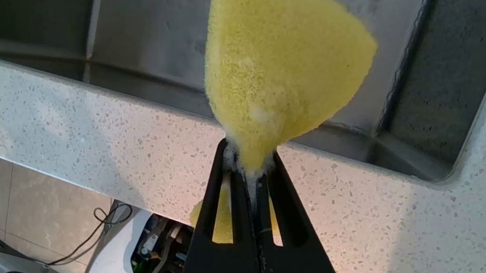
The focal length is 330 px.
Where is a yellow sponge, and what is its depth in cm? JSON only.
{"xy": [282, 63], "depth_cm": 9.3}
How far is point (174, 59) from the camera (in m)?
0.516
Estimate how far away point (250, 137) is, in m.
0.095
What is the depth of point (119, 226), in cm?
109.0
